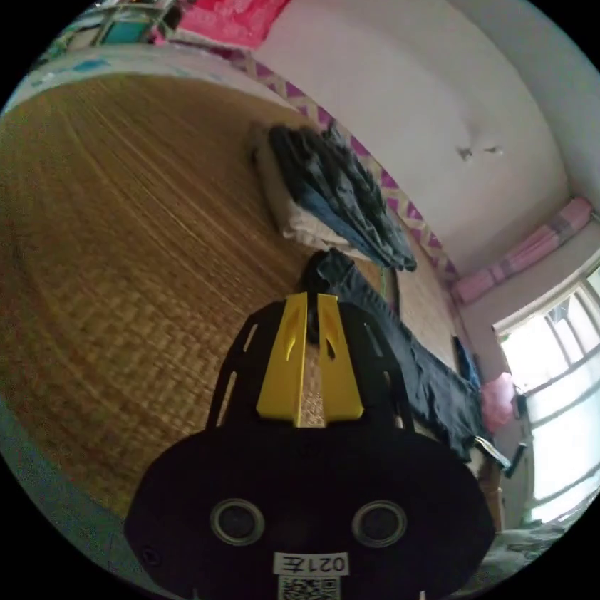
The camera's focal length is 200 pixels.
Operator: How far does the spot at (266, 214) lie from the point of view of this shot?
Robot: That's 30.1cm.
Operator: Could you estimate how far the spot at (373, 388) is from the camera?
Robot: It's about 6.7cm away.
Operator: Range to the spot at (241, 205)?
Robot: The camera is 27.3cm from the spot at (241, 205).
